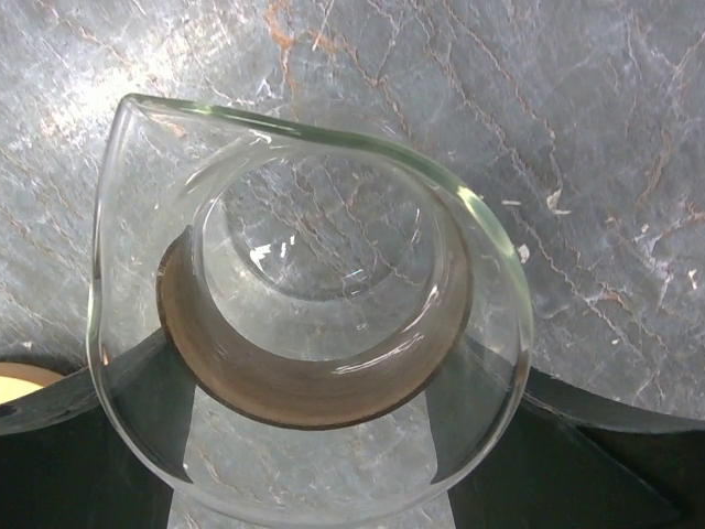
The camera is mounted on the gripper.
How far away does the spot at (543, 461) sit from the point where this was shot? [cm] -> about 7.0 cm
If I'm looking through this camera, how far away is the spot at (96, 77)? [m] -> about 0.183 m
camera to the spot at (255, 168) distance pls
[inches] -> about 7.7 in
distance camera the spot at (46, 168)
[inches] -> about 7.6 in
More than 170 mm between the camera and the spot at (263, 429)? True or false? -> true
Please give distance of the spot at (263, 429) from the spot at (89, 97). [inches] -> about 6.7 in
